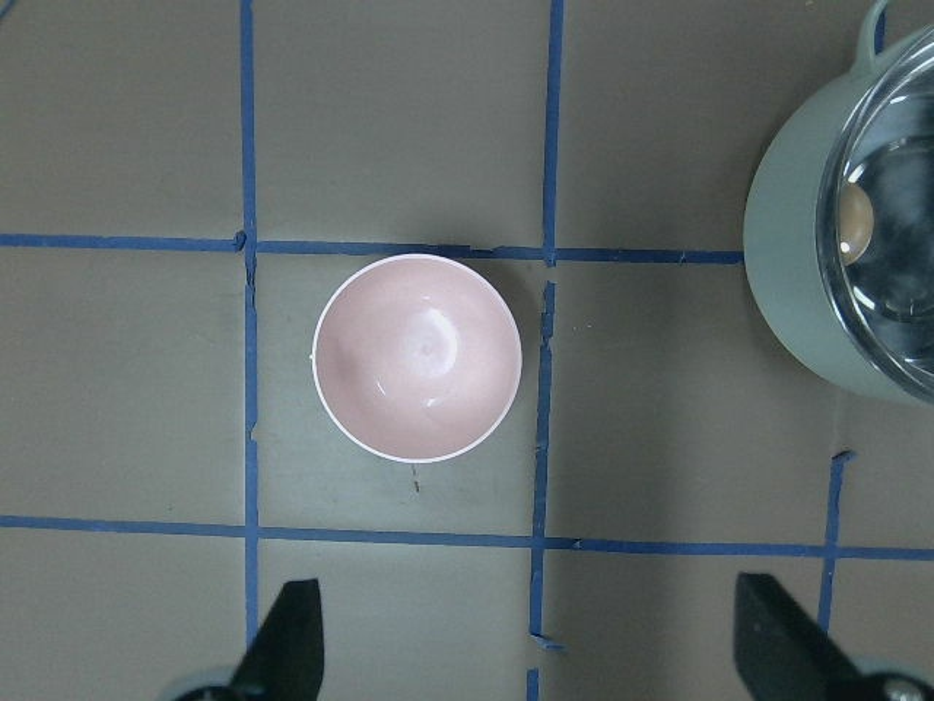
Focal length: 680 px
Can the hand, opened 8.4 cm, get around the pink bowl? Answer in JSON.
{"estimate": false}
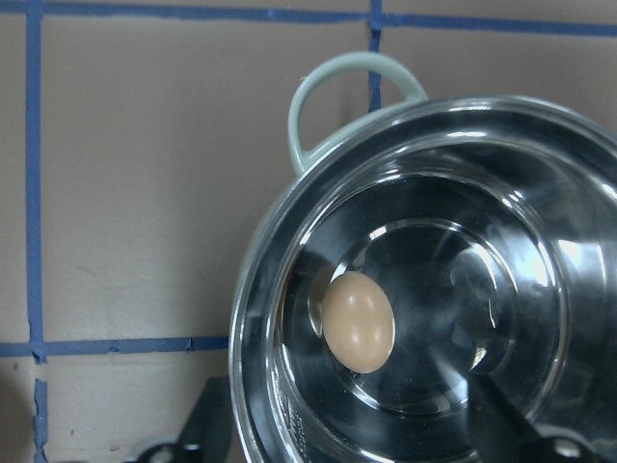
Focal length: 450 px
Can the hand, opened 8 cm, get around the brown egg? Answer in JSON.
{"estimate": true}
